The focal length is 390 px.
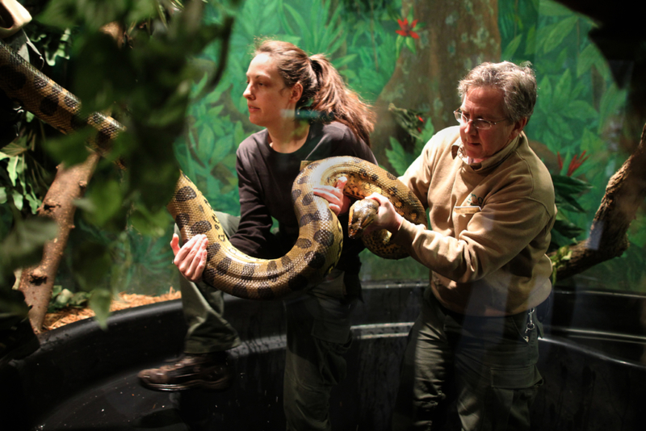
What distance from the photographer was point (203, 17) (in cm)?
37

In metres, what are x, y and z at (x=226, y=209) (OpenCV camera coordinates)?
(-0.55, -0.03, 2.22)

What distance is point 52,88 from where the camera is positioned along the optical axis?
1328 mm

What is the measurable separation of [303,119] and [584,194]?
0.94m

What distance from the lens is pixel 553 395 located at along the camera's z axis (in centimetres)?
182

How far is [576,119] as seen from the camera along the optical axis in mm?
1029

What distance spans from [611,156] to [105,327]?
1.02 meters

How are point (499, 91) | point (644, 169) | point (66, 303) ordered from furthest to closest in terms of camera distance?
point (66, 303) → point (499, 91) → point (644, 169)

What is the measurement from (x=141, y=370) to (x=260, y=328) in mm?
572

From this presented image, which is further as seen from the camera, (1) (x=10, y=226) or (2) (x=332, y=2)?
(2) (x=332, y=2)

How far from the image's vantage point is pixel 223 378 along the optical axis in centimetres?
171

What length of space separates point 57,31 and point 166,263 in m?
1.34

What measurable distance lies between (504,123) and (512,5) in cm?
31

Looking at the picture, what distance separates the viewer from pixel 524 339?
4.17 ft

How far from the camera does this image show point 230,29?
15.0 inches

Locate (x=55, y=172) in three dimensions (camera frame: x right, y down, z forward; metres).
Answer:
(-1.55, -0.25, 2.26)

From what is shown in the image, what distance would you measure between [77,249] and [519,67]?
3.77 feet

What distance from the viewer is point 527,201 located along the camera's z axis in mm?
1133

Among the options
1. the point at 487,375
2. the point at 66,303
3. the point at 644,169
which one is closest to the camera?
the point at 644,169

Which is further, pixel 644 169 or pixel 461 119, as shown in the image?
pixel 461 119

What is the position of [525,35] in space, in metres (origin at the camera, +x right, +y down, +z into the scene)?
(0.54, -0.48, 1.04)

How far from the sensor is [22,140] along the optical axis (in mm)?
2105

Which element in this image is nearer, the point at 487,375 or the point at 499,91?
the point at 499,91
